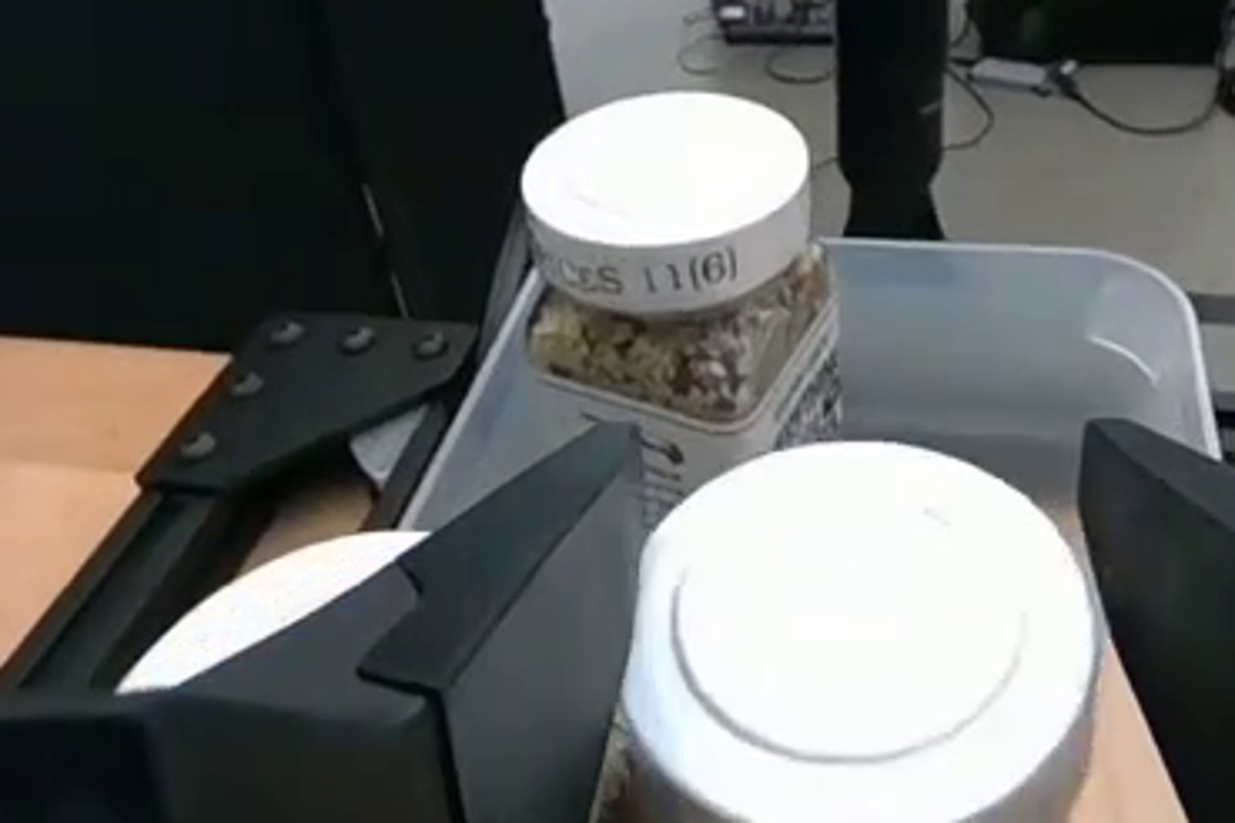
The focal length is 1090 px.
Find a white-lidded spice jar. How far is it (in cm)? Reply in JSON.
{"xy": [687, 312], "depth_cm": 15.7}
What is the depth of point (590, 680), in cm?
9.1
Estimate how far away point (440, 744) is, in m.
0.061
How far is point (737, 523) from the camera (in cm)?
10.5
